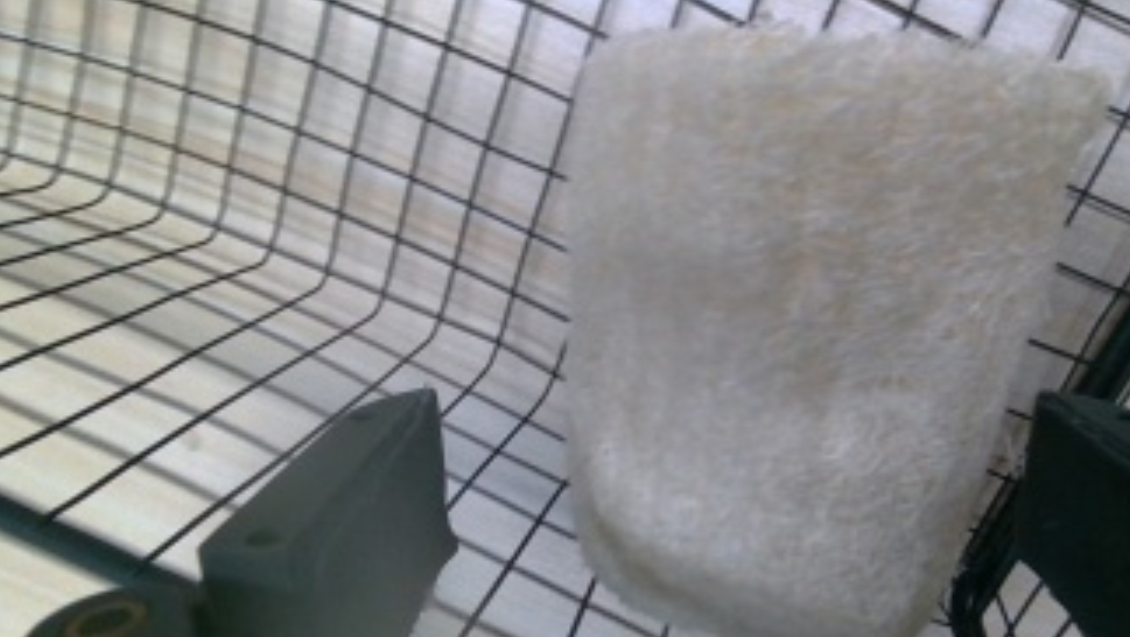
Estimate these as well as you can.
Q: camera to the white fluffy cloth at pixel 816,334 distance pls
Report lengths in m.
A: approximately 0.083 metres
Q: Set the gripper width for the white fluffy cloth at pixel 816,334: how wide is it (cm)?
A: approximately 5.7 centimetres
